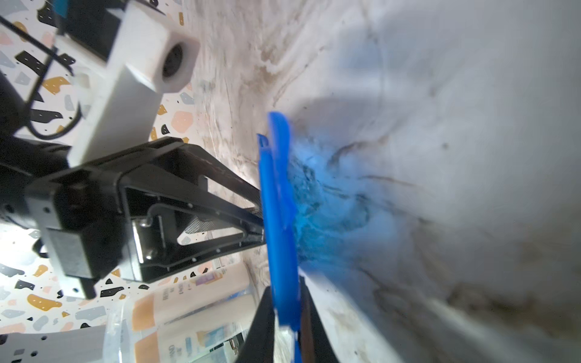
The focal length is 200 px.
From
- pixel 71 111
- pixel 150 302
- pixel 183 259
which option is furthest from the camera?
pixel 71 111

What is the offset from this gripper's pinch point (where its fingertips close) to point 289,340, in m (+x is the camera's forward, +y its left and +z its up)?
(0.076, -0.002, -0.075)

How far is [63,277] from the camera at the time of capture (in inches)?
4.03

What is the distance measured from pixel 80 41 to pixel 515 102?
0.159m

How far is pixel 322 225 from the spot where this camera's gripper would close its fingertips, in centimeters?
3.5

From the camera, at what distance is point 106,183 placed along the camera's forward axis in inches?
3.93

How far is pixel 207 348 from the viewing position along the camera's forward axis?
219 millimetres

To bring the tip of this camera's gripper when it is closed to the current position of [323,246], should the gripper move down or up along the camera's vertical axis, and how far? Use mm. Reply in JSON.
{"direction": "up", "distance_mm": 18}

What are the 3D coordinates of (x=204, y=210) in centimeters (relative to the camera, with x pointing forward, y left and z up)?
(11.3, 4.6, -1.6)

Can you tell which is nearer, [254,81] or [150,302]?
[254,81]

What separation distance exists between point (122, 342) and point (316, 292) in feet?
0.654

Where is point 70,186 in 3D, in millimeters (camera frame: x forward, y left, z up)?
(94, 100, -3)

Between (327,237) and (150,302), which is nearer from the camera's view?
(327,237)

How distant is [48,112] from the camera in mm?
458

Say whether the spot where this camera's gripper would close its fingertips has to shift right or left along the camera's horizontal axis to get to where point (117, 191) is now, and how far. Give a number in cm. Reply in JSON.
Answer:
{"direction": "left", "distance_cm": 8.4}

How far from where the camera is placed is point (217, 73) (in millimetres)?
250

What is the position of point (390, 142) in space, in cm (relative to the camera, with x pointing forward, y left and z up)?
(6.5, -3.3, 1.1)

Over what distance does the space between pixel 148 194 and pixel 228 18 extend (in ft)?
0.541

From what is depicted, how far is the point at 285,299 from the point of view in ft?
0.253

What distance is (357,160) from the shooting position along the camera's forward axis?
0.078 meters

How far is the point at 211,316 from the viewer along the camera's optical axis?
223 millimetres

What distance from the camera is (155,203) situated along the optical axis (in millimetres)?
107

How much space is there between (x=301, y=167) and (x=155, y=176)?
0.080 metres

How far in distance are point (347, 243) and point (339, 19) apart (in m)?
0.083

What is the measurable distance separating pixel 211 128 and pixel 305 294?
1.035ft

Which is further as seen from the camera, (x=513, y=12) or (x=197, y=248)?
(x=197, y=248)

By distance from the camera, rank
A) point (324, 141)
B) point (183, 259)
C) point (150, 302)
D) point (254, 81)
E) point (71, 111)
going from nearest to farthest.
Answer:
point (324, 141)
point (183, 259)
point (254, 81)
point (150, 302)
point (71, 111)
